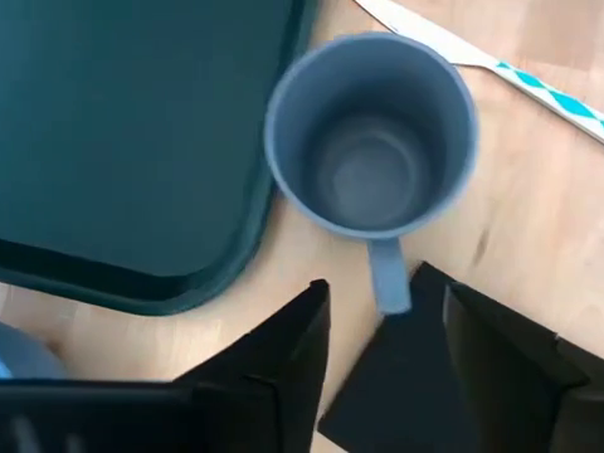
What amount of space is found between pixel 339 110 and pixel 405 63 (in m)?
0.054

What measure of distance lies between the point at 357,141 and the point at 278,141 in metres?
0.091

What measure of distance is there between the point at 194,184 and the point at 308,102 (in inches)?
4.09

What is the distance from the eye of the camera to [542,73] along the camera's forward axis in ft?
0.862

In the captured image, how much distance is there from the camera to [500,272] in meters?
0.246

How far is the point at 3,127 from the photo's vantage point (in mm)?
287

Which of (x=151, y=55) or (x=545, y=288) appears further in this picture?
(x=151, y=55)

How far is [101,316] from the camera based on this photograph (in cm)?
26.6

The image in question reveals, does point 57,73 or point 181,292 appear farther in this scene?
point 57,73

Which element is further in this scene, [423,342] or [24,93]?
[24,93]

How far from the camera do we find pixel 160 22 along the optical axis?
290 millimetres

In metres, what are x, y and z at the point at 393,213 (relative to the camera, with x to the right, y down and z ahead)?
(0.058, -0.008, 0.253)

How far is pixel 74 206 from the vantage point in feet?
0.901

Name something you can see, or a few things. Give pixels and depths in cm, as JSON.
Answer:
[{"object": "mug", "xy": [370, 134], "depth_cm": 25.8}]

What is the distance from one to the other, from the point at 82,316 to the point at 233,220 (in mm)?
112

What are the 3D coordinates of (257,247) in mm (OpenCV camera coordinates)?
(-26, 12, 243)

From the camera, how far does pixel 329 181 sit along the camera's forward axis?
0.260m

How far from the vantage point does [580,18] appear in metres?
0.266
